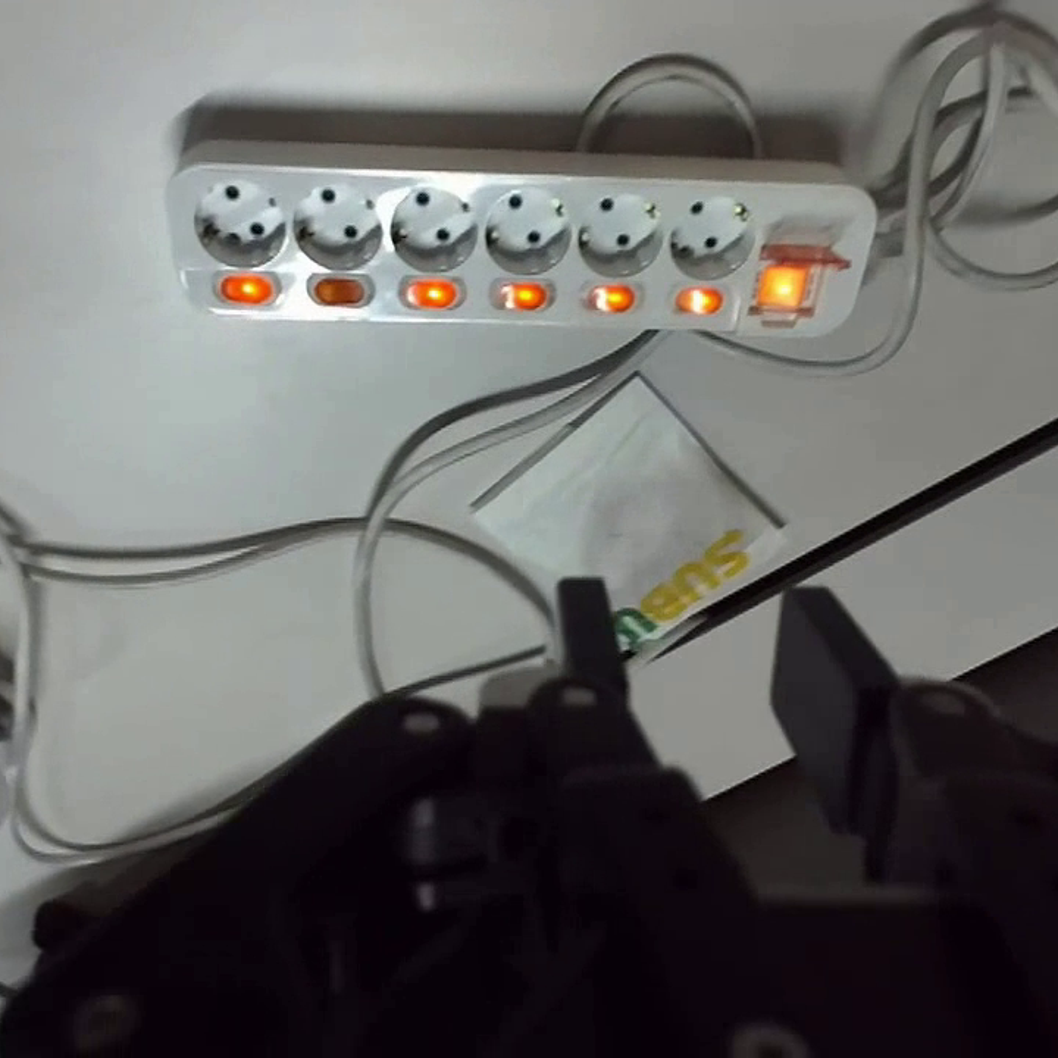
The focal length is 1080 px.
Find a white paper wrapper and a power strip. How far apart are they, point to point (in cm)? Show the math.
White paper wrapper: pixel (620, 509), depth ≈ 62.7 cm
Power strip: pixel (326, 232), depth ≈ 49.2 cm
Gap in the image plane ≈ 19.3 cm
Depth gap = 62.7 - 49.2 = 13.5 cm
Straight-line distance = sqrt(gap in the image plane^2 + depth gap^2) = sqrt(19.3^2 + 13.5^2) = 23.6 cm
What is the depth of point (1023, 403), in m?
0.629
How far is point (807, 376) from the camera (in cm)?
55.8
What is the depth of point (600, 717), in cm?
12.3
